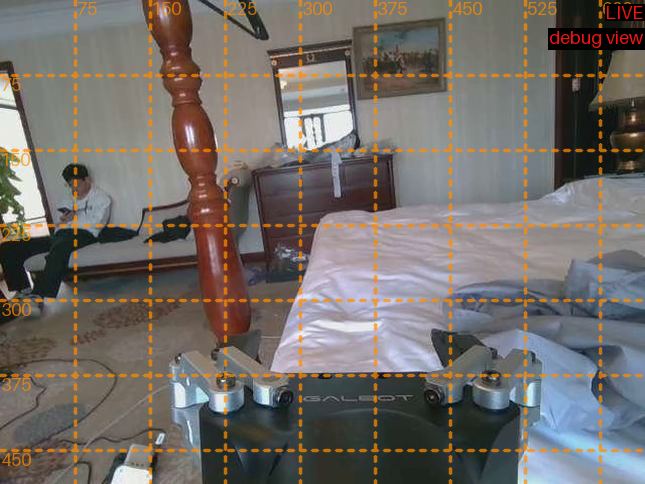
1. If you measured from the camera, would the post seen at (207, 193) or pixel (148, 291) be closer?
the post seen at (207, 193)
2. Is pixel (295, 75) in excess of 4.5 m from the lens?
no
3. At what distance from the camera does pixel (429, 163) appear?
3.76 m
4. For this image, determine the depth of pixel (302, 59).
3.54 m
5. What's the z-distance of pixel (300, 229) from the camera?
3.41 m
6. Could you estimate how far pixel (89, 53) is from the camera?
3.63 m
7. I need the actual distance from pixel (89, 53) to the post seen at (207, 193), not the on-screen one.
3.83 m
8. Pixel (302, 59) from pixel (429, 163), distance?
1.50 m
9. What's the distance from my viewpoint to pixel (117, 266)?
3.28 m
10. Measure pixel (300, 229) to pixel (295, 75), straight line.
1.41 m
